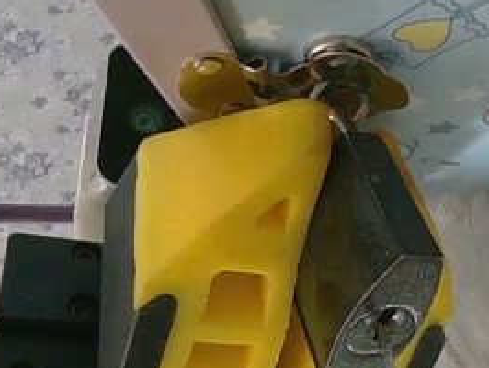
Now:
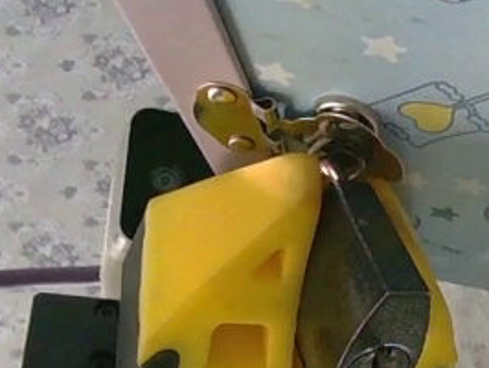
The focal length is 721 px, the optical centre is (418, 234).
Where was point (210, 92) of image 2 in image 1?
moved
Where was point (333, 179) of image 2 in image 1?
moved
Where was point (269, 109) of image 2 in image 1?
moved
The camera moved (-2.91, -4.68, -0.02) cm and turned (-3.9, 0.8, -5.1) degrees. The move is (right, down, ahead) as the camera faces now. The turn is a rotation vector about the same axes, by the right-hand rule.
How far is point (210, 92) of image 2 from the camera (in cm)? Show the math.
Match in image 1: it moved, so can't triangulate
Depth ≈ 11.7 cm
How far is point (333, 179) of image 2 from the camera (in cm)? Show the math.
Match in image 1: it moved, so can't triangulate
Depth ≈ 12.1 cm
